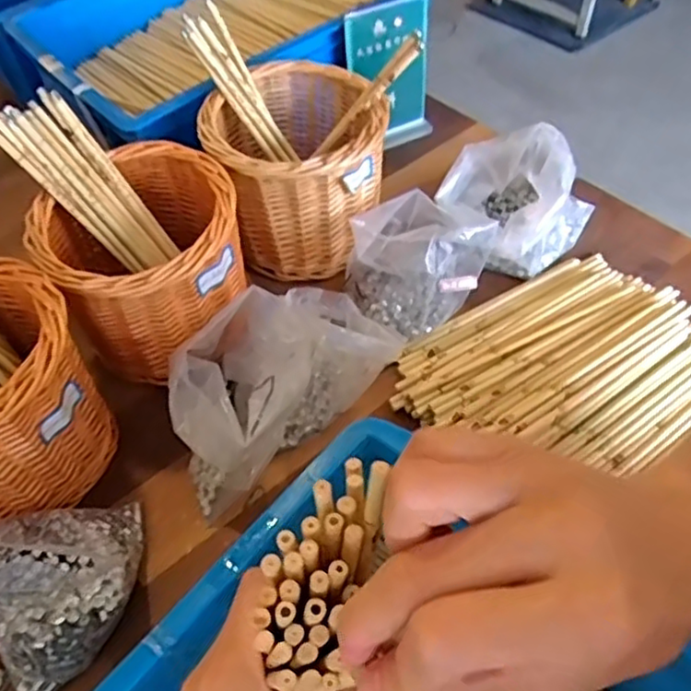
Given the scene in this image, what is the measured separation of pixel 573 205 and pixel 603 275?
9.9 cm

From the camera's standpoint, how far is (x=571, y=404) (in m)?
0.536

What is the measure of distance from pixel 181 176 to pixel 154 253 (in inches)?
3.05

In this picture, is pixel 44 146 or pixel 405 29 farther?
pixel 405 29

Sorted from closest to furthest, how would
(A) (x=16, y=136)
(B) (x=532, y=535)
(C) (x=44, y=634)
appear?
1. (B) (x=532, y=535)
2. (C) (x=44, y=634)
3. (A) (x=16, y=136)

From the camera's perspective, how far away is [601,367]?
0.562 meters

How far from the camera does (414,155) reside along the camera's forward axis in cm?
86.2

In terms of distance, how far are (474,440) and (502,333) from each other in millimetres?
416

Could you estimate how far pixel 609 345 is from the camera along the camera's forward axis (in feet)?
1.890

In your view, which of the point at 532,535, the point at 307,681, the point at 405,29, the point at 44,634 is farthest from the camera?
the point at 405,29

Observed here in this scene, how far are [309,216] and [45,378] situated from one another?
276 mm

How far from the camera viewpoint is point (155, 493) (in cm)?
54.9

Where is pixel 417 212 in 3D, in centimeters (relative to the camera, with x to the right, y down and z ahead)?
(7.0, -13.0, 64.3)

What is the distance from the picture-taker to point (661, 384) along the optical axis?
0.555m

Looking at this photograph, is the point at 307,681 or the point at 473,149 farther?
the point at 473,149

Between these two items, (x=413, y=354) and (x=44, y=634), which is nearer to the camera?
(x=44, y=634)

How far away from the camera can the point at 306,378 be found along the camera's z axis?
523 millimetres

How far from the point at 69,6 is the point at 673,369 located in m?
0.792

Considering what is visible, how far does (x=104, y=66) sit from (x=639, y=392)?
2.340 feet

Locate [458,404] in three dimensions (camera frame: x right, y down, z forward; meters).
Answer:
(0.093, 0.048, 0.545)

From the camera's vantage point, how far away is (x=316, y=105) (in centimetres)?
68.8

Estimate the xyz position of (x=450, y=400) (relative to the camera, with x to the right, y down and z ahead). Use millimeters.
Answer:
(87, 46, 549)

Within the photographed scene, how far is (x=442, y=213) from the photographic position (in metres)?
0.617
